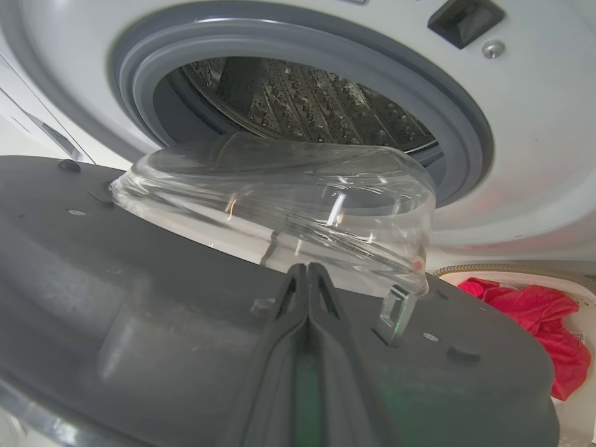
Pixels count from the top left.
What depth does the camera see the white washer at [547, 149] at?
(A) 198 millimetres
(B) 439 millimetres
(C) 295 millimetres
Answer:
A
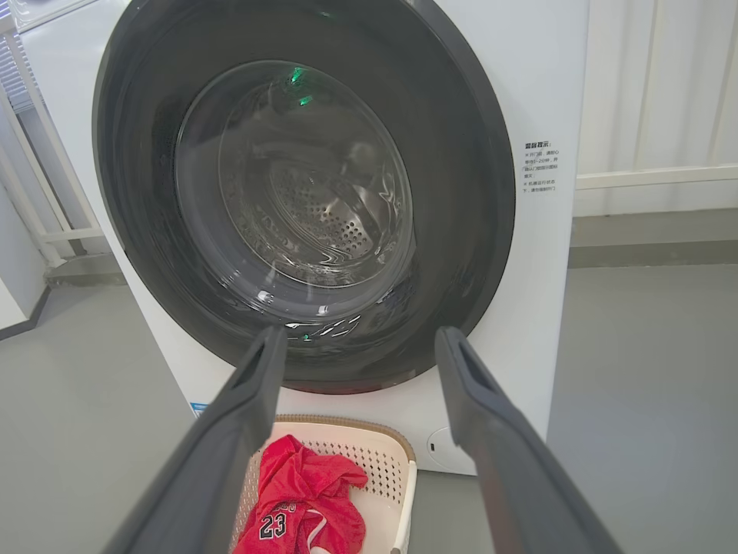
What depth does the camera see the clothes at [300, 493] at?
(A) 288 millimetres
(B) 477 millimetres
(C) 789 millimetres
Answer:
B
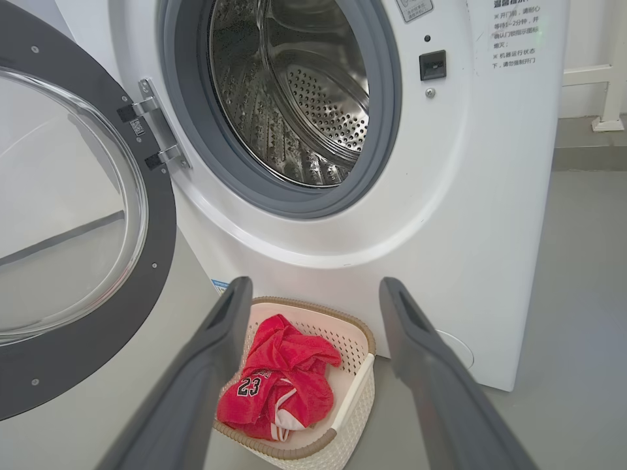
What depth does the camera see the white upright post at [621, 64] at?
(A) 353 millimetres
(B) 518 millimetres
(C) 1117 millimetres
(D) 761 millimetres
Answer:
D
